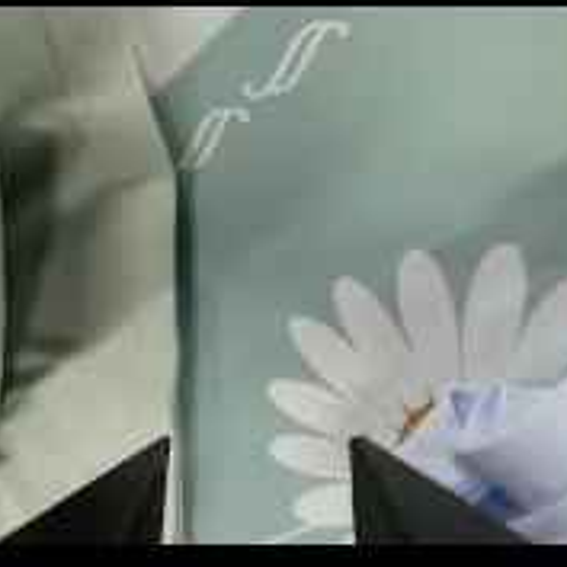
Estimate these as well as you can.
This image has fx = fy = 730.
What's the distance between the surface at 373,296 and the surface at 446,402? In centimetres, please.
3.4

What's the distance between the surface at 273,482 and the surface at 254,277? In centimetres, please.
6.4

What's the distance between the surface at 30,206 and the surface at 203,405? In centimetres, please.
8.6

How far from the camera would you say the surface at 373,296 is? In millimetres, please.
198

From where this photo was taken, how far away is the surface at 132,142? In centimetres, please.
22.2

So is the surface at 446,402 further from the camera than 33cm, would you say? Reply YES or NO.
NO

